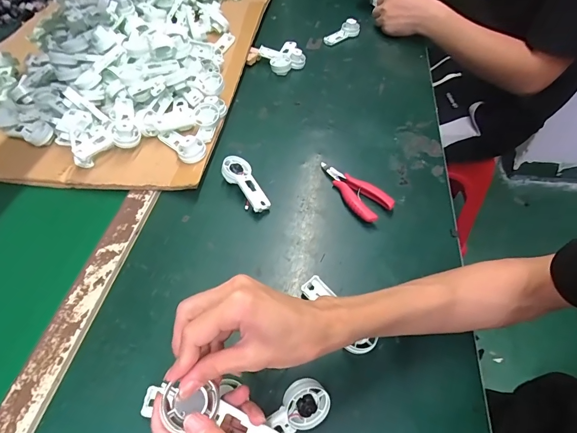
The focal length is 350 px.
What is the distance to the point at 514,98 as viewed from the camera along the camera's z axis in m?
0.71

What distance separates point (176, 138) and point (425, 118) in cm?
41.0

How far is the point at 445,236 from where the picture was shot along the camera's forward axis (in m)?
0.44

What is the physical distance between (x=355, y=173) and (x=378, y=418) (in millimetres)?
304

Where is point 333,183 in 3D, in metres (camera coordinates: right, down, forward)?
(0.064, -0.046, 0.489)

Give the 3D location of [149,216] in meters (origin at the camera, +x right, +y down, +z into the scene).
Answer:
(-0.183, 0.000, 0.454)

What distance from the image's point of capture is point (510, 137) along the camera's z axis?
840mm

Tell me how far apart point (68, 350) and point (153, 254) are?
4.99 inches

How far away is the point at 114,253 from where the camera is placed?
1.382ft

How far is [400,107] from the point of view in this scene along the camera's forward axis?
1.977 ft

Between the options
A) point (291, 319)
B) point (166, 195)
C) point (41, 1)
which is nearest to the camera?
point (291, 319)

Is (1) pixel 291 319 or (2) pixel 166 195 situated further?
(2) pixel 166 195

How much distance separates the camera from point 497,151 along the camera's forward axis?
0.89 m

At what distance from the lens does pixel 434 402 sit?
1.054 feet

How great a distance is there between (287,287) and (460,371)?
19.1 centimetres

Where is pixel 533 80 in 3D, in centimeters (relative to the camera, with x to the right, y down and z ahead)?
(47.5, -26.3, 66.8)

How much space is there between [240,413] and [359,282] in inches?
7.78

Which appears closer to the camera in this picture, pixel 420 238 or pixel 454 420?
pixel 454 420

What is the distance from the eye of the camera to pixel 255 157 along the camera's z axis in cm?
51.7

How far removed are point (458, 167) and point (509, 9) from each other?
373 mm

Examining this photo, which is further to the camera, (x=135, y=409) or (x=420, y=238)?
(x=420, y=238)

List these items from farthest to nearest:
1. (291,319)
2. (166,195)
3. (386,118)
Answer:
(386,118) > (166,195) > (291,319)

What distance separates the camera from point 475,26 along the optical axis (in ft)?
2.17
